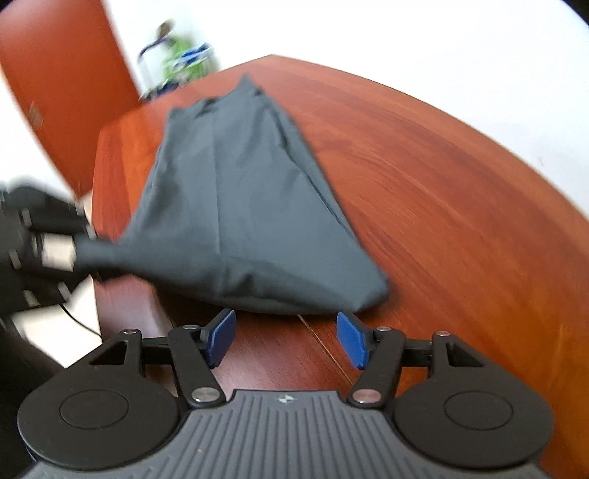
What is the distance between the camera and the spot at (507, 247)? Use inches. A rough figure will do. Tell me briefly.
About 9 inches from the camera.

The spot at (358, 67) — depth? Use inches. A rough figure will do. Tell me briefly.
25 inches.

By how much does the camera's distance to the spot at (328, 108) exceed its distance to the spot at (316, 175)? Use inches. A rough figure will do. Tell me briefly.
Just about 5 inches.

